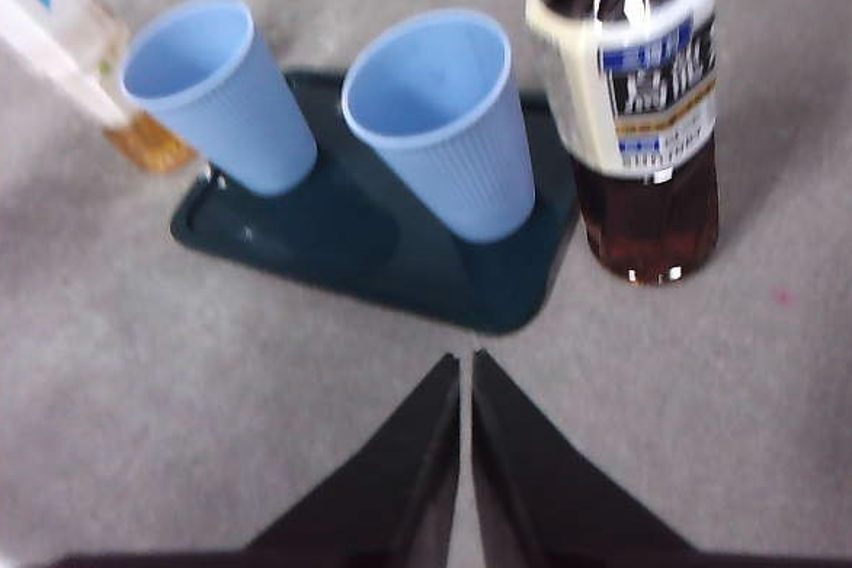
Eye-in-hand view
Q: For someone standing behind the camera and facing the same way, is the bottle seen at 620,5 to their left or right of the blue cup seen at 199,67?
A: Right.
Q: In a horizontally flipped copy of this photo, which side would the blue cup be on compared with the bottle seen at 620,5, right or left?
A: Right.
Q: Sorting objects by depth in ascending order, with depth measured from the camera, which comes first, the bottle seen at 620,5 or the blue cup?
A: The bottle.
